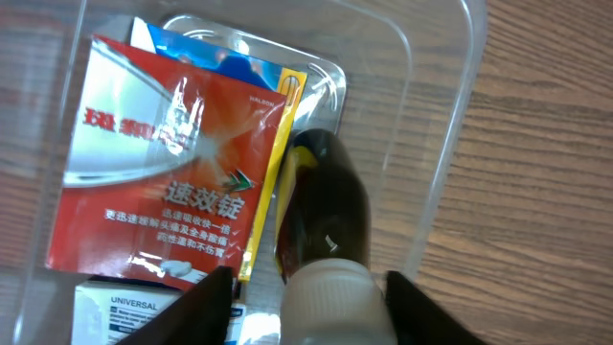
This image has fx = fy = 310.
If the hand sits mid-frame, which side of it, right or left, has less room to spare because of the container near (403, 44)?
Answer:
right
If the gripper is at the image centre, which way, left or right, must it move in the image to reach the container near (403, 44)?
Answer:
right
